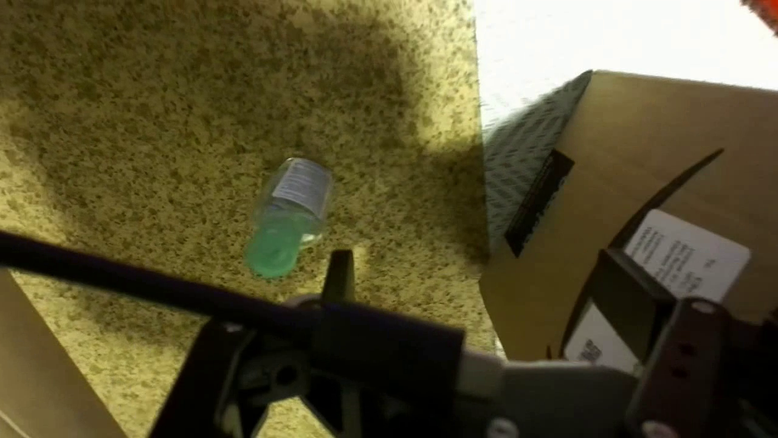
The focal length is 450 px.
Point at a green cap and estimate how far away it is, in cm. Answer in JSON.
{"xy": [274, 244], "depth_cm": 20.7}
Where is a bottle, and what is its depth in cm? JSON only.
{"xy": [290, 213], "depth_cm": 22.4}
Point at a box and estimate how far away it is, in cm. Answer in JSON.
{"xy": [649, 123], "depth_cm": 21.3}
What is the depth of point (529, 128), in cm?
29.8
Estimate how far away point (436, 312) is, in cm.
35.6
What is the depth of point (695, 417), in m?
0.072
